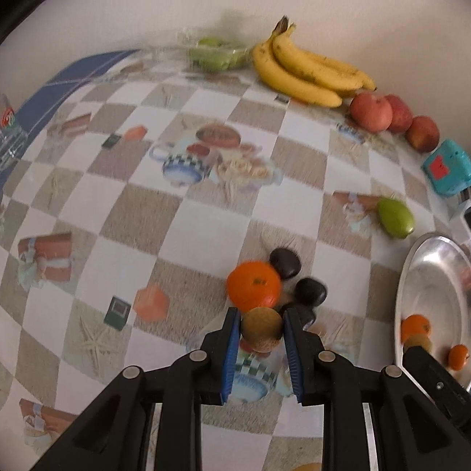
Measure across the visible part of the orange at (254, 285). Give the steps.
True span ~ 3.9 cm
Edge pixels: (227, 291), (280, 280)
Span in the image = sqrt((280 - 227)**2 + (291 - 280)**2) = 54 px
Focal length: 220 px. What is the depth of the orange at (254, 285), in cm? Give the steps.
Distance from the camera = focal length * true span / span in the image = 220 * 3.9 / 54 = 15.9 cm
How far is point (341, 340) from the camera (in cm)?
18.1
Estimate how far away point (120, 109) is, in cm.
21.2
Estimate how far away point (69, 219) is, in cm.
16.1
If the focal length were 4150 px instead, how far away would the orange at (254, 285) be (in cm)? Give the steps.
Distance from the camera = focal length * true span / span in the image = 4150 * 3.9 / 54 = 299.7 cm
